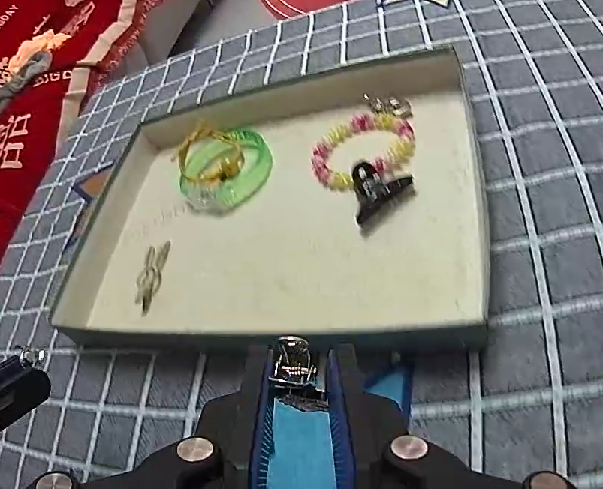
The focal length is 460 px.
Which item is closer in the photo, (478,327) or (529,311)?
(478,327)

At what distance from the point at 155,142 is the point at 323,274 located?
0.792 feet

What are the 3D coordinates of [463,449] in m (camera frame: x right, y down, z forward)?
(0.073, 0.092, 0.185)

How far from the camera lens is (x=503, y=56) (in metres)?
0.319

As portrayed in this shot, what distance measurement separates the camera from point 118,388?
282mm

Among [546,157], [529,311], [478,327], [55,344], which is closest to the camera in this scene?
[478,327]

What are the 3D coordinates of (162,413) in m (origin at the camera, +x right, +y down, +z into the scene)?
(-0.084, 0.102, 0.257)

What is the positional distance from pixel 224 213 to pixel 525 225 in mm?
203

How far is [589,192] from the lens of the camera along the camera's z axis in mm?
227

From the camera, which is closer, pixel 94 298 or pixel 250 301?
pixel 250 301

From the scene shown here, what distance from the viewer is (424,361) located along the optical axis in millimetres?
216

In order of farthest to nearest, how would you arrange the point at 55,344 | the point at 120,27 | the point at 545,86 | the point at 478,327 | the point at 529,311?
the point at 120,27 > the point at 55,344 > the point at 545,86 > the point at 529,311 > the point at 478,327

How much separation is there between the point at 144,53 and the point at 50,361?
1403 millimetres

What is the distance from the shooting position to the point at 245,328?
0.878 ft

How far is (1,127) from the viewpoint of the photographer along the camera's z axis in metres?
1.040

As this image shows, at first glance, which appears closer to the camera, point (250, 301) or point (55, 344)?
point (250, 301)

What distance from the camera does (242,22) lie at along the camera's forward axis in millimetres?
1858

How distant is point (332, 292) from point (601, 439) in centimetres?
16.2

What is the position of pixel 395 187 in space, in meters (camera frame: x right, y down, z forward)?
(0.056, -0.034, 0.270)

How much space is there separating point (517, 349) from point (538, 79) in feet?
0.680

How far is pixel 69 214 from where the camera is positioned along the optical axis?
1.433 feet

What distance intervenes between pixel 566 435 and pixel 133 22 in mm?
1606

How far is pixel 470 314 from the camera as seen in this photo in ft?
0.721
